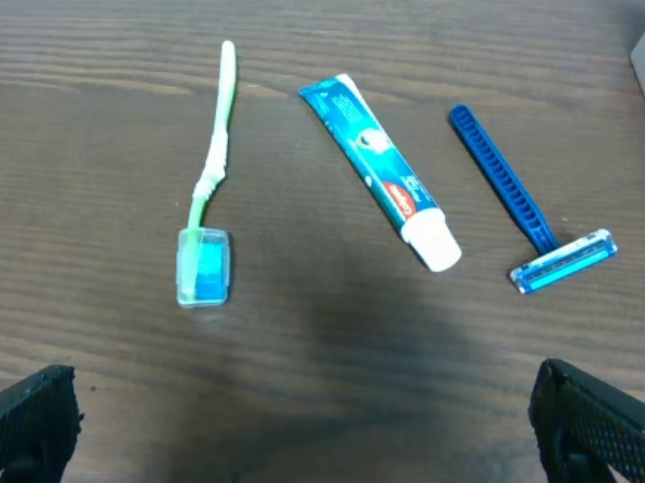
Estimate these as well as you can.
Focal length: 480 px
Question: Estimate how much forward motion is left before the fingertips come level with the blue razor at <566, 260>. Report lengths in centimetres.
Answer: 11 cm

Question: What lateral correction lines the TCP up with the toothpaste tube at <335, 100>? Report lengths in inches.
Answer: Right by 1 in

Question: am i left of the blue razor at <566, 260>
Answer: Yes

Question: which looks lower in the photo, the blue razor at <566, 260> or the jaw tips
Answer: The jaw tips

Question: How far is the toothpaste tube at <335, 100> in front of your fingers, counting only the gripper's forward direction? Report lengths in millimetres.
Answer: 201 mm

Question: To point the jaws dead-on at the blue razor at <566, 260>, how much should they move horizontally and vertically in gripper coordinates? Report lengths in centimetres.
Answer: Right by 12 cm, down by 4 cm

